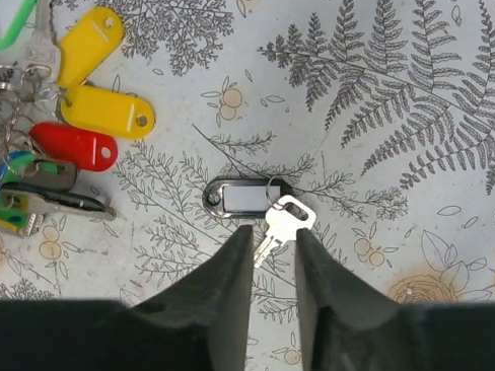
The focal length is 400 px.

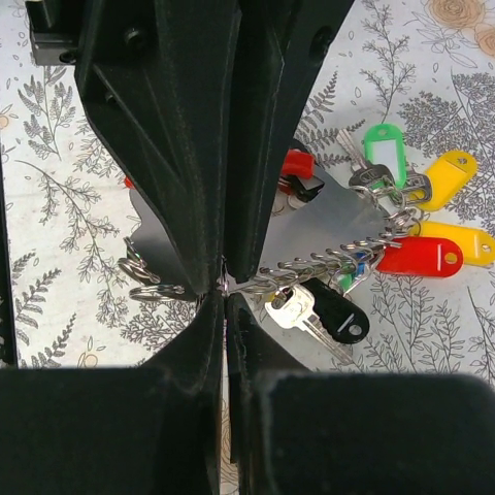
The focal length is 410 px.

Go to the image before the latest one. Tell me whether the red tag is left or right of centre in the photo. Left
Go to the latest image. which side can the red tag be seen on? Right
